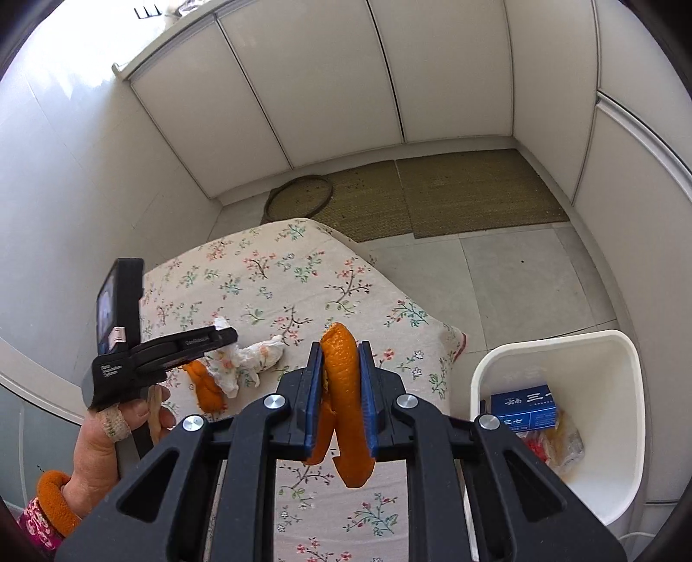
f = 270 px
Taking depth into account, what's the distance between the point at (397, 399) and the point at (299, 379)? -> 3.5 centimeters.
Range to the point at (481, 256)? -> 57.3 centimeters.
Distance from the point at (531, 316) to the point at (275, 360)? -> 50.9 centimeters.
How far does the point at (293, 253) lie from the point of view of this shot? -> 36.9 centimeters.
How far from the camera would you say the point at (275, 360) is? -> 27.5 centimeters.
